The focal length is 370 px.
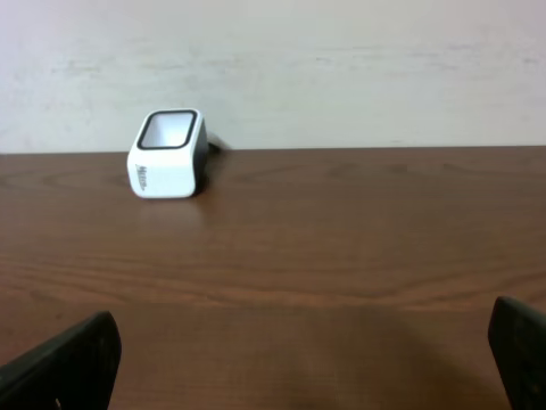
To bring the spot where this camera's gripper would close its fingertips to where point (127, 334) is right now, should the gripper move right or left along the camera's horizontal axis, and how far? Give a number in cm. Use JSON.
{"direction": "left", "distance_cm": 12.6}

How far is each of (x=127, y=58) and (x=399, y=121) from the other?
1.419 ft

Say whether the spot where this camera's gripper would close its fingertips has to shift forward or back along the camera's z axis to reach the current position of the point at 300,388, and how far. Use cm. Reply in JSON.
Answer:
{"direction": "forward", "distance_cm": 16.3}

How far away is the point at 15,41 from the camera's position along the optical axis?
0.59 metres

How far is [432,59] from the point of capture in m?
0.52

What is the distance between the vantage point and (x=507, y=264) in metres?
0.34

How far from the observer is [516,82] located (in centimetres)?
51.3

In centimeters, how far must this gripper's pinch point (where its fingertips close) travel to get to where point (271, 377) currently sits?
19.5

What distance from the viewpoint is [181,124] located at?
1.704 ft

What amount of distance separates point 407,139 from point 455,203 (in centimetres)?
17.6

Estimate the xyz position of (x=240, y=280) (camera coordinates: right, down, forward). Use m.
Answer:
(-0.031, 0.073, 0.358)

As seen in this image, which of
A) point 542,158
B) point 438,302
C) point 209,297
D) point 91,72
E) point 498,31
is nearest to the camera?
point 438,302

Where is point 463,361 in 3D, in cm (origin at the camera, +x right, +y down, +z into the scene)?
(14.0, 11.5, 26.1)

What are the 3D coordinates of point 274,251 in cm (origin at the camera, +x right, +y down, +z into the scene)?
(0.2, 4.9, 39.3)

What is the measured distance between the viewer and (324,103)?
57.1 centimetres

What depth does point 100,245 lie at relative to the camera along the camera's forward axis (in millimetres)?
428

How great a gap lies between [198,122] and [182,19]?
15.6 centimetres

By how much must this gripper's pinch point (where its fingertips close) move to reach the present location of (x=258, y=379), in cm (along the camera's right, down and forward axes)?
(-1.5, 9.2, 17.3)

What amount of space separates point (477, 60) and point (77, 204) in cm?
59.2

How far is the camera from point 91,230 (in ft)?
1.50

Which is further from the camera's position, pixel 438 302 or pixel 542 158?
pixel 542 158

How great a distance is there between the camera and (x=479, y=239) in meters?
0.38

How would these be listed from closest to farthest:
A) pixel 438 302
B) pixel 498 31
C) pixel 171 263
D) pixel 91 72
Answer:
1. pixel 438 302
2. pixel 171 263
3. pixel 498 31
4. pixel 91 72

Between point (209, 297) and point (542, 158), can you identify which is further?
point (542, 158)

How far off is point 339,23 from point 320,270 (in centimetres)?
35.4

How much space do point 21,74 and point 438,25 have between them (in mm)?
650

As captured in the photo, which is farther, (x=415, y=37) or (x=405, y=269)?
(x=415, y=37)
